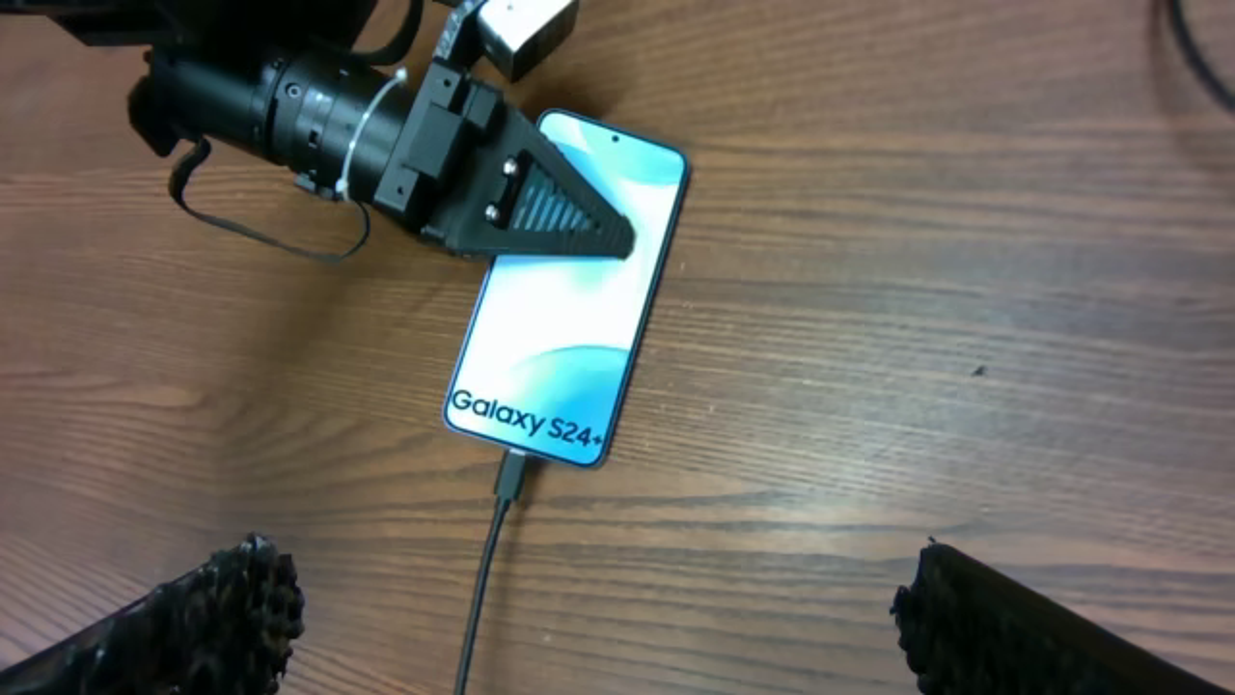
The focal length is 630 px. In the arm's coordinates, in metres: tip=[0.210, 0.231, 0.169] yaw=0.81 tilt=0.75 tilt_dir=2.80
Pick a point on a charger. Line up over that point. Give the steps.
Charger: pixel (506, 479)
Spot straight below the gripper: (767, 528)
Gap right in the picture ≈ -0.118 m
Gap up in the picture ≈ 0.019 m
Picture right, in the arm's axes = (cos(yaw), sin(yaw)) = (cos(0.81), sin(0.81)) = (0.689, 0.724)
Picture up, in the arm's axes = (-sin(yaw), cos(yaw)) = (-0.724, 0.689)
Move = gap right × picture right + gap up × picture up = -0.118 × (0.689, 0.724) + 0.019 × (-0.724, 0.689) = (-0.095, -0.072) m
New position = tip + move = (0.210, 0.231) + (-0.095, -0.072) = (0.115, 0.159) m
Length of the move = √((-0.095)² + (-0.072)²) = 0.119 m
Already lined up (within 0.02 m)? 0.119 ≥ 0.02, so no
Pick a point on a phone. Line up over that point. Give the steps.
Phone: pixel (560, 338)
Spot straight below the gripper: (767, 528)
Gap right in the picture ≈ -0.092 m
Gap up in the picture ≈ 0.085 m
Picture right, in the arm's axes = (cos(yaw), sin(yaw)) = (cos(0.81), sin(0.81)) = (0.689, 0.724)
Picture up, in the arm's axes = (-sin(yaw), cos(yaw)) = (-0.724, 0.689)
Move = gap right × picture right + gap up × picture up = -0.092 × (0.689, 0.724) + 0.085 × (-0.724, 0.689) = (-0.125, -0.008) m
New position = tip + move = (0.210, 0.231) + (-0.125, -0.008) = (0.085, 0.223) m
Length of the move = √((-0.125)² + (-0.008)²) = 0.125 m
Already lined up (within 0.02 m)? 0.125 ≥ 0.02, so no
